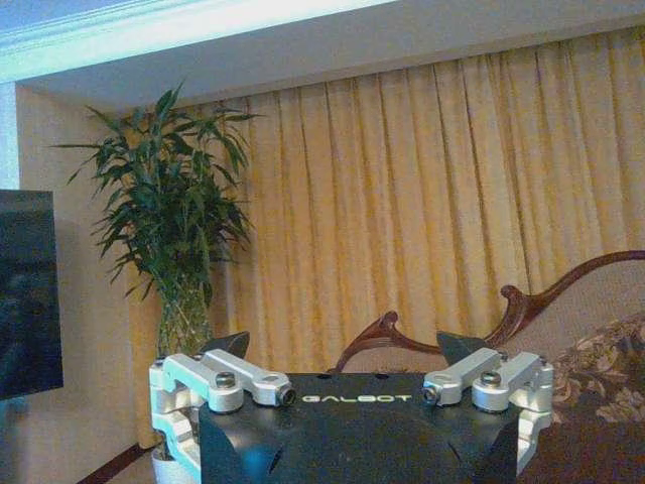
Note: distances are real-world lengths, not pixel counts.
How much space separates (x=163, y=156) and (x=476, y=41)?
183.9 cm

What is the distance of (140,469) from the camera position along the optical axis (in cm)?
244.6

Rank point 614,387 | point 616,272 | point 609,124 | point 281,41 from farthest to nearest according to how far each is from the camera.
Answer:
point 609,124 > point 281,41 > point 616,272 > point 614,387

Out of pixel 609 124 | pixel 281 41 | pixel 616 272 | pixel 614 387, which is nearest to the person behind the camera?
pixel 614 387

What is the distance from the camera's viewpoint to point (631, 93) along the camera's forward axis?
227.5 cm

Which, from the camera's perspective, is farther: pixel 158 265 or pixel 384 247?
pixel 384 247

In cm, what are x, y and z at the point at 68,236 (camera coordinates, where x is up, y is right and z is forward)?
(6.3, -150.9, 231.0)

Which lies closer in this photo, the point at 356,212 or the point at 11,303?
the point at 11,303

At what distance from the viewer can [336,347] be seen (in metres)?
2.505

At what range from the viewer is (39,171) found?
2.168 meters

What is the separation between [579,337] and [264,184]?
76.02 inches

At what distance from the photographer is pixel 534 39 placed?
7.438ft

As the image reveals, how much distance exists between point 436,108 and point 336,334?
1542 millimetres

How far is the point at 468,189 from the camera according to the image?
2360 millimetres

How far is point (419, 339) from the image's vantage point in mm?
2364

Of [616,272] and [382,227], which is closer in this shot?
[616,272]

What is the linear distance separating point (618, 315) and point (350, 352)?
1.160 m

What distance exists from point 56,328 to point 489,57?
2.800 m

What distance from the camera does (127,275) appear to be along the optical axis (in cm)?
269.5

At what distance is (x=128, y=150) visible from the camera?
1.921 m

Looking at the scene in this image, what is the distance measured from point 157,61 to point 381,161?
1365 millimetres

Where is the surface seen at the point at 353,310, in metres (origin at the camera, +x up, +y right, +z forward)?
(-0.392, 0.177, 2.482)

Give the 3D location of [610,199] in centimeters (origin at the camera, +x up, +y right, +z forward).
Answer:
(27.7, 164.0, 226.2)
